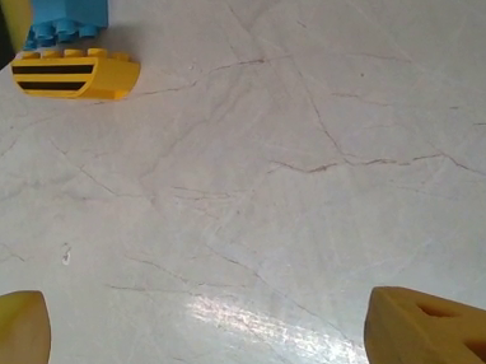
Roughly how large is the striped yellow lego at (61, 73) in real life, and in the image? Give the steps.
Actual size ≈ 6.7 cm
Edges: (13, 73), (139, 73)
Size in pixels = 139 − 13 = 126 px
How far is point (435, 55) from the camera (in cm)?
18.4
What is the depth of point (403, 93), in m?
0.190
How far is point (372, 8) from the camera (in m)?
0.196
